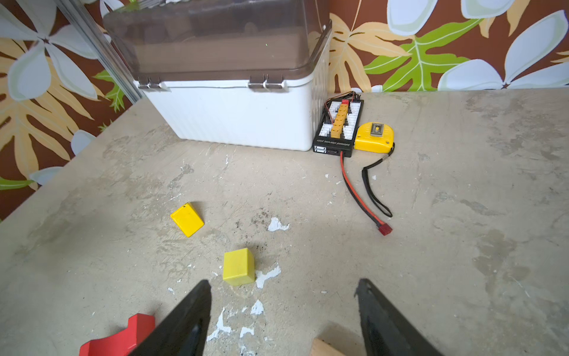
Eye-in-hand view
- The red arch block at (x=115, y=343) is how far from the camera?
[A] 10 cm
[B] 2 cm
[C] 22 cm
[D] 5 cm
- C
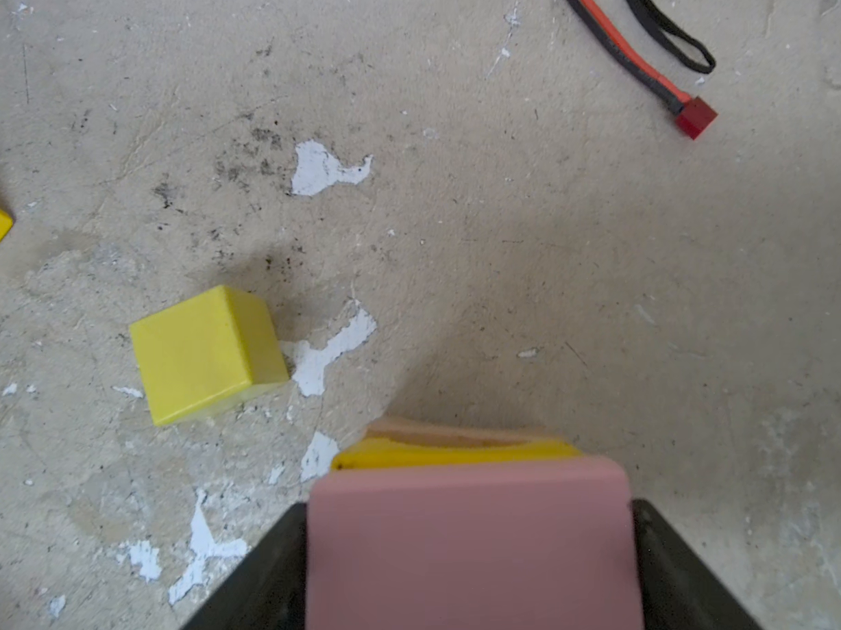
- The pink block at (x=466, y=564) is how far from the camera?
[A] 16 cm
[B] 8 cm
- B
